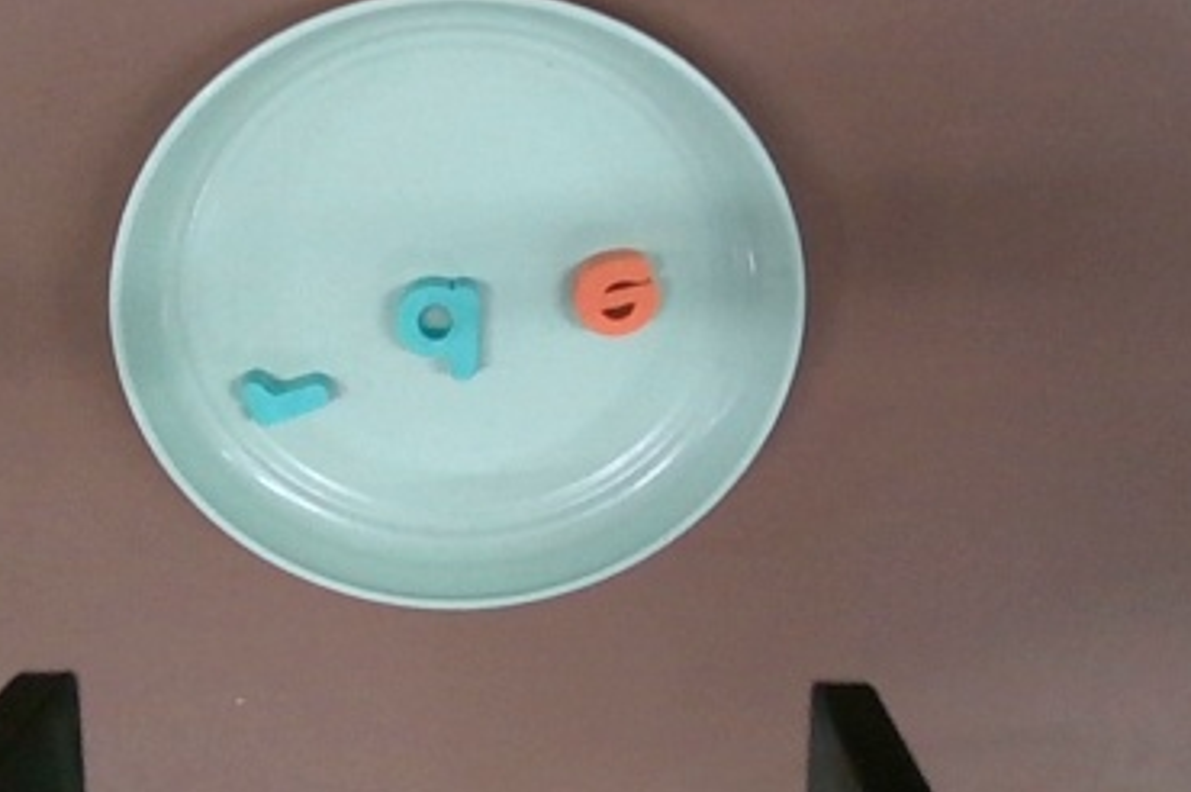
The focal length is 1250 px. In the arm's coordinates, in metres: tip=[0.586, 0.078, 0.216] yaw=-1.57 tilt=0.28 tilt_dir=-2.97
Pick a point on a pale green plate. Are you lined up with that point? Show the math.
Pale green plate: at (484, 136)
Going straight down, the gripper lands at: (456, 180)
Error right in the picture ≈ 0.008 m
Error up in the picture ≈ 0.013 m
Picture right, in the arm's axes = (cos(yaw), sin(yaw)) = (cos(-1.57), sin(-1.57)) = (0.001, -1.000)
Picture up, in the arm's axes = (-sin(yaw), cos(yaw)) = (1.000, 0.001)
Move = error right × picture right + error up × picture up = 0.008 × (0.001, -1.000) + 0.013 × (1.000, 0.001) = (0.013, -0.008) m
Goal = tip + move = (0.586, 0.078) + (0.013, -0.008) = (0.599, 0.070) m
Distance to move = √(0.013² + (-0.008)²) = 0.015 m
Lined up (within 0.02 m)? 0.015 < 0.02, so yes
